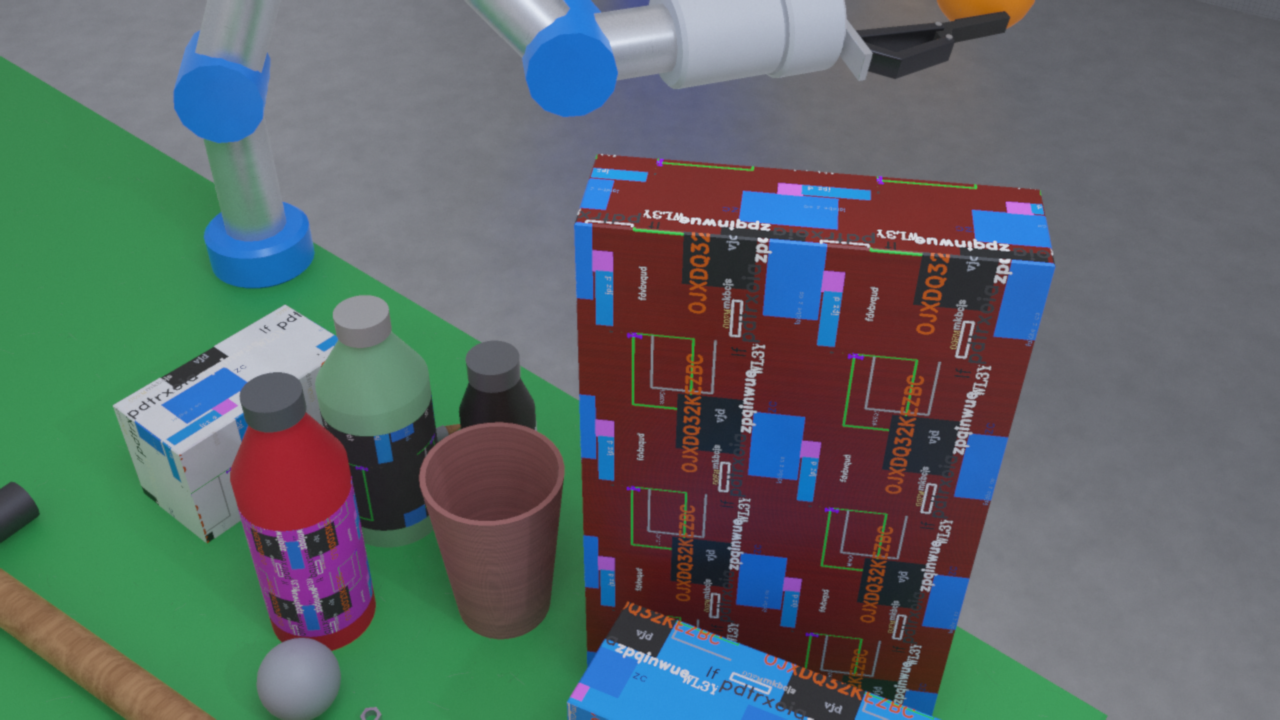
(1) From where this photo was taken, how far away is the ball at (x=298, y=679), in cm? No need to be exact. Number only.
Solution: 64
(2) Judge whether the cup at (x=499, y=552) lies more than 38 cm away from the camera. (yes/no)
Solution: yes
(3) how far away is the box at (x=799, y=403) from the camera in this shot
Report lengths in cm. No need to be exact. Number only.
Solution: 53
